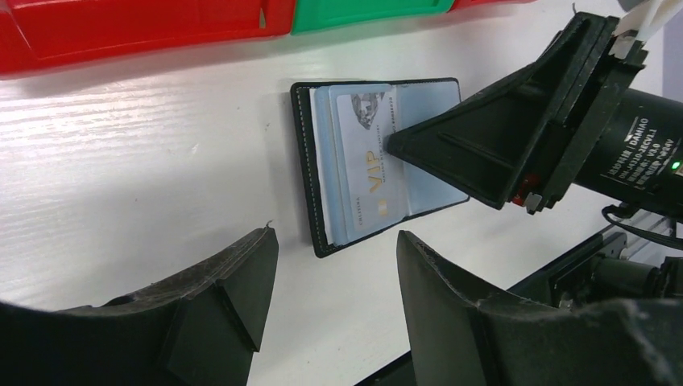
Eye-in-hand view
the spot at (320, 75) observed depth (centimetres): 22.1
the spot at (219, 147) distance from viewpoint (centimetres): 19.2
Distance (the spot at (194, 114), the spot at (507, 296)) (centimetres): 17.0
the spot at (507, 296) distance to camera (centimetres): 7.8
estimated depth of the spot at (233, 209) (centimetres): 19.9
